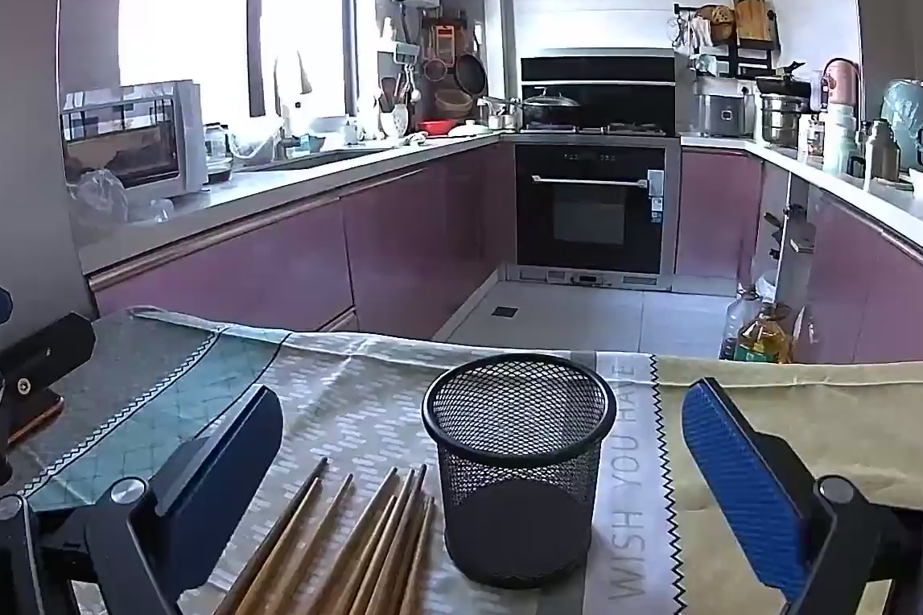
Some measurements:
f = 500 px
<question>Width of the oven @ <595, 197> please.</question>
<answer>2.6 ft.</answer>
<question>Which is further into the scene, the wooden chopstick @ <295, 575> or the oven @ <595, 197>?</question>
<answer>The oven.</answer>
